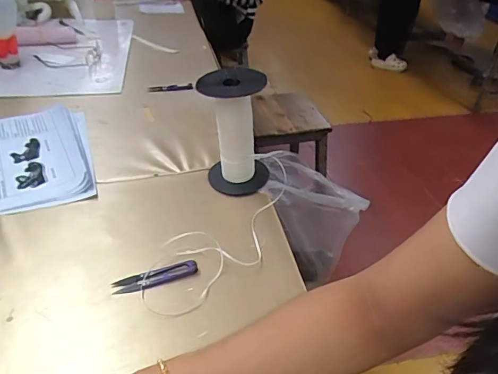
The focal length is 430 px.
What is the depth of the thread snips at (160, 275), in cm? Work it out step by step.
Opposite edges: (112, 292), (198, 268)
True size ≈ 10.8 cm
Size in the image = √((198 − 112)² + (292 − 268)²) = 89 px
Depth = focal length × true size / size in the image = 430 × 10.8 / 89 = 52.2 cm
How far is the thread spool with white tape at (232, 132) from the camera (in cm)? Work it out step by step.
Opposite edges: (231, 67), (234, 197)
True size ≈ 19.4 cm
Size in the image = √((234 − 231)² + (197 − 67)²) = 130 px
Depth = focal length × true size / size in the image = 430 × 19.4 / 130 = 64.2 cm
